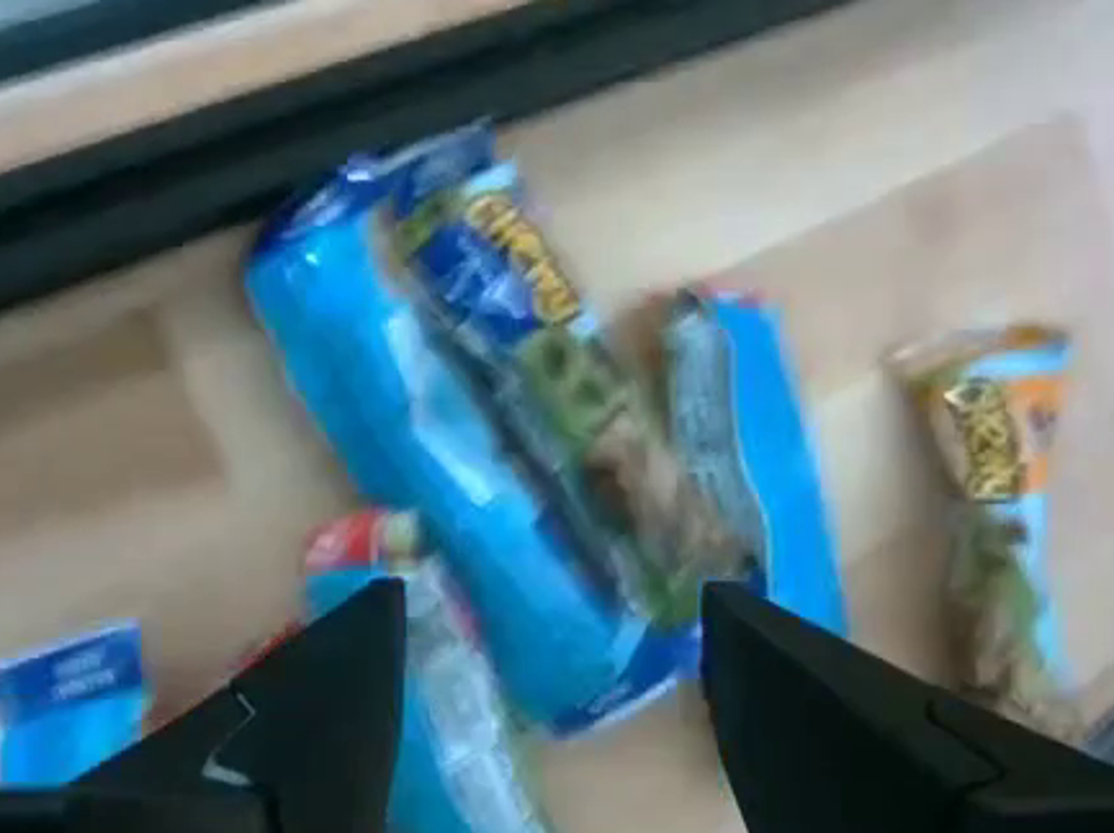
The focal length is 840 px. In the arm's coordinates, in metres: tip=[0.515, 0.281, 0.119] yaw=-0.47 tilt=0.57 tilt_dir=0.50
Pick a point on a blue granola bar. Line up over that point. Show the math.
Blue granola bar: pixel (472, 464)
Spot straight below the gripper: (430, 599)
Gap right in the picture ≈ 0.010 m
Gap up in the picture ≈ 0.027 m
Picture right, in the arm's axes = (cos(yaw), sin(yaw)) = (cos(-0.47), sin(-0.47)) = (0.892, -0.453)
Picture up, in the arm's axes = (-sin(yaw), cos(yaw)) = (0.453, 0.892)
Move = gap right × picture right + gap up × picture up = 0.010 × (0.892, -0.453) + 0.027 × (0.453, 0.892) = (0.021, 0.020) m
Target = tip + move = (0.515, 0.281) + (0.021, 0.020) = (0.536, 0.301) m
Distance to move = √(0.021² + 0.020²) = 0.029 m
Lined up before moving (within 0.02 m)? 0.029 ≥ 0.02, so no
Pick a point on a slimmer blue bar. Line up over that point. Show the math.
Slimmer blue bar: pixel (767, 479)
Spot straight below the gripper: (430, 599)
Gap right in the picture ≈ 0.083 m
Gap up in the picture ≈ 0.026 m
Picture right, in the arm's axes = (cos(yaw), sin(yaw)) = (cos(-0.47), sin(-0.47)) = (0.892, -0.453)
Picture up, in the arm's axes = (-sin(yaw), cos(yaw)) = (0.453, 0.892)
Move = gap right × picture right + gap up × picture up = 0.083 × (0.892, -0.453) + 0.026 × (0.453, 0.892) = (0.086, -0.014) m
Target = tip + move = (0.515, 0.281) + (0.086, -0.014) = (0.601, 0.267) m
Distance to move = √(0.086² + (-0.014)²) = 0.087 m
Lined up before moving (within 0.02 m)? 0.087 ≥ 0.02, so no
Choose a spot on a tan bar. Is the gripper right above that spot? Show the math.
Tan bar: pixel (999, 489)
Spot straight below the gripper: (430, 599)
Gap right in the picture ≈ 0.153 m
Gap up in the picture ≈ 0.026 m
Picture right, in the arm's axes = (cos(yaw), sin(yaw)) = (cos(-0.47), sin(-0.47)) = (0.892, -0.453)
Picture up, in the arm's axes = (-sin(yaw), cos(yaw)) = (0.453, 0.892)
Move = gap right × picture right + gap up × picture up = 0.153 × (0.892, -0.453) + 0.026 × (0.453, 0.892) = (0.148, -0.046) m
Target = tip + move = (0.515, 0.281) + (0.148, -0.046) = (0.663, 0.235) m
Distance to move = √(0.148² + (-0.046)²) = 0.155 m
Lined up (within 0.02 m)? 0.155 ≥ 0.02, so no
